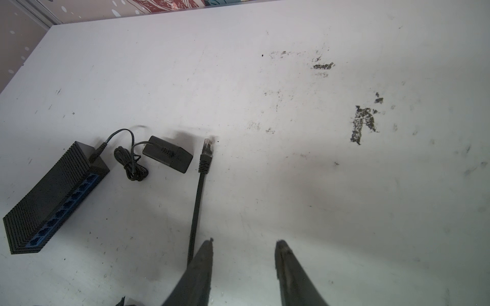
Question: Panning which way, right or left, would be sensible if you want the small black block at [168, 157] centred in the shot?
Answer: left

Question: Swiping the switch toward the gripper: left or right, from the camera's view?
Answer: right

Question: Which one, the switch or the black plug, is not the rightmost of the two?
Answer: the switch

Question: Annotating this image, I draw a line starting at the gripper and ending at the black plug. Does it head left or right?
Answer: left

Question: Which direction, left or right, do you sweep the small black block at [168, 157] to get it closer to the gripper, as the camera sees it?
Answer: right

